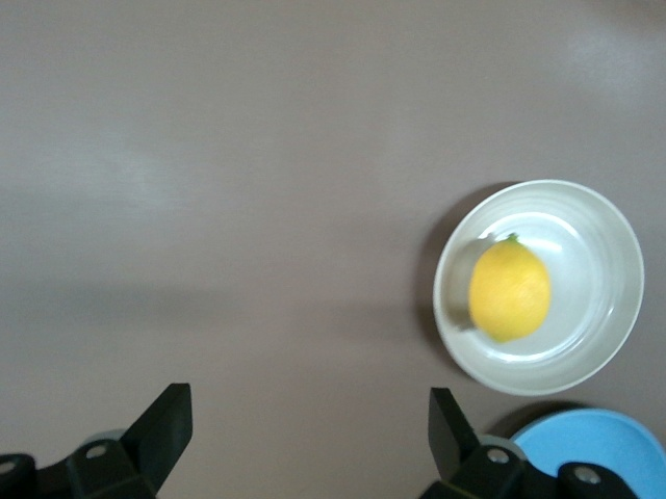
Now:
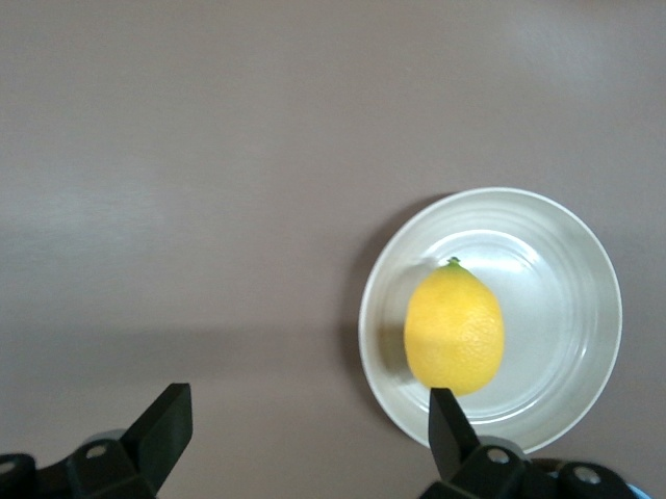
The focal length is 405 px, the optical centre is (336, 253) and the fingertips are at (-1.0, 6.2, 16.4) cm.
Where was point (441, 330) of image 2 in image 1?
[502, 288]
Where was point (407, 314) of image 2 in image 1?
[473, 275]
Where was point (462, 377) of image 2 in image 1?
[516, 325]
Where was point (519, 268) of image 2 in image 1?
[563, 245]
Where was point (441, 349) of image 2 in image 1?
[502, 302]
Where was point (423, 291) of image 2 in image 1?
[486, 258]
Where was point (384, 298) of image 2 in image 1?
[452, 263]
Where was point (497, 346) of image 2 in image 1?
[546, 303]
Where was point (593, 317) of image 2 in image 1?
[619, 289]
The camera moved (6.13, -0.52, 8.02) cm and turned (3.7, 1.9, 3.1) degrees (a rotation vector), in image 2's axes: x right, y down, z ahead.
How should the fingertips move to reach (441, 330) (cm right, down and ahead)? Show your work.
Match in image 1: (502, 288)
Lens distortion: small
Corrected for the turn = (502, 288) rotated by (-3.7, -1.9, -3.1) degrees = (490, 305)
Disparity in x = 490 − 441 = 49 px
Pixels from centre = 490 − 336 = 154 px
Depth = (focal length × move right − pixels from centre × move ahead) / disparity = (405 × 6.13 − 154 × 8.02) / 49 = (2482.65 − 1235.08) / 49 = 1247.57 / 49 = 25.5 cm
Right of the camera = (x − centre x) × depth / focal length = (441 − 336) × 25.5 / 405 = 6.6 cm
Down from the camera = (y − centre y) × depth / focal length = (330 − 253) × 25.5 / 405 = 4.8 cm
Offset = (right, down, depth) − fingertips = (6.6, 4.8, 25.5) − (-1.0, 6.2, 16.4) = (7.6, -1.4, 9.1) cm
Would the fingertips close on that exact spot? no
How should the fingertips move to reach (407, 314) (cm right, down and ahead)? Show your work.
Match in image 1: (473, 275)
Lens distortion: small
Corrected for the turn = (473, 275) rotated by (-3.7, -1.9, -3.1) degrees = (461, 294)
Disparity in x = 461 − 407 = 54 px
Pixels from centre = 461 − 336 = 125 px
Depth = (focal length × move right − pixels from centre × move ahead) / disparity = (405 × 6.13 − 125 × 8.02) / 54 = (2482.65 − 1002.5) / 54 = 1480.15 / 54 = 27.4 cm
Right of the camera = (x − centre x) × depth / focal length = (407 − 336) × 27.4 / 405 = 4.8 cm
Down from the camera = (y − centre y) × depth / focal length = (314 − 253) × 27.4 / 405 = 4.1 cm
Offset = (right, down, depth) − fingertips = (4.8, 4.1, 27.4) − (-1.0, 6.2, 16.4) = (5.8, -2.1, 11.0) cm
Would the fingertips close on that exact spot? no
